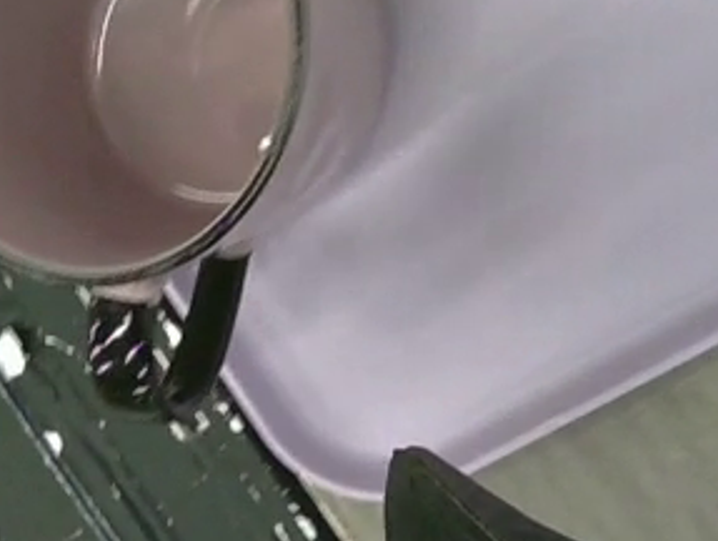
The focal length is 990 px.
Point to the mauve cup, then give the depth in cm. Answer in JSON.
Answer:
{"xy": [91, 23], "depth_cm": 25.4}

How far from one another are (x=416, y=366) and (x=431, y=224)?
3.7cm

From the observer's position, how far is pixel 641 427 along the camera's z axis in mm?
254

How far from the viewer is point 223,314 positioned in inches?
8.76

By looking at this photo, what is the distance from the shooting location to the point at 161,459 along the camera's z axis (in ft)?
0.944

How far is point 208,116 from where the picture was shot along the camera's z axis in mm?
258

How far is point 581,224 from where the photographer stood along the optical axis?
24.8 cm

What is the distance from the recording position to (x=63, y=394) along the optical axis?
292 millimetres

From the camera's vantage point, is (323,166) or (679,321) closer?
(323,166)

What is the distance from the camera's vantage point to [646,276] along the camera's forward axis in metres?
0.246

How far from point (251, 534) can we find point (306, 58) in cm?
16.2

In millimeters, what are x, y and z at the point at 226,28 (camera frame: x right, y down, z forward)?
(-34, -62, 255)

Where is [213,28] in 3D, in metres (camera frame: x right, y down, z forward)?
(-0.038, -0.062, 0.255)

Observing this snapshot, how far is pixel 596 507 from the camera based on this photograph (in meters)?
0.260

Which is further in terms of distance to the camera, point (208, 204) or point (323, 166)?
point (208, 204)

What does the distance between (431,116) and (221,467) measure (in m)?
0.115

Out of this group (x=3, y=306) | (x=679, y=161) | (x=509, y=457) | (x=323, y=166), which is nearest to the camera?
(x=323, y=166)

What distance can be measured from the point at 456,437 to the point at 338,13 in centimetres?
11.9
